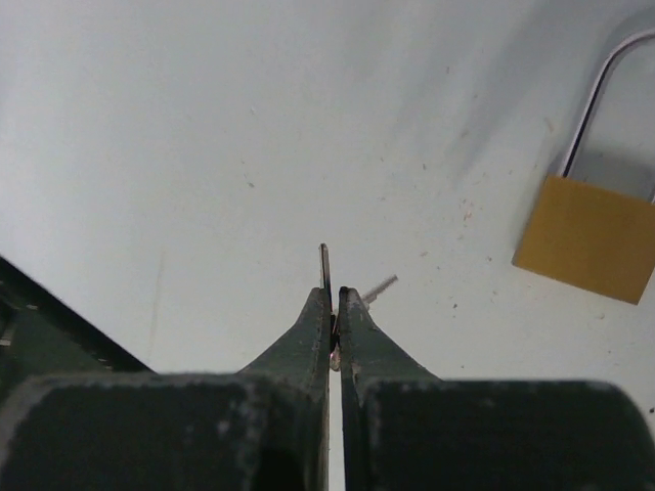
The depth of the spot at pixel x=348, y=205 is 23.0 cm.
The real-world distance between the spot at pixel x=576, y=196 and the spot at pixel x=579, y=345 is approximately 7.6 cm.
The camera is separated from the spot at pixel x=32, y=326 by 29.2 cm.
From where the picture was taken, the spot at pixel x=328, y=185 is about 23.1 cm away.
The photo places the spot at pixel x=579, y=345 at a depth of 21.4 cm.
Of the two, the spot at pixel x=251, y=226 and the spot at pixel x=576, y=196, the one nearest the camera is the spot at pixel x=576, y=196.
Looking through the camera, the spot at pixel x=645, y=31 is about 18.5 cm away.
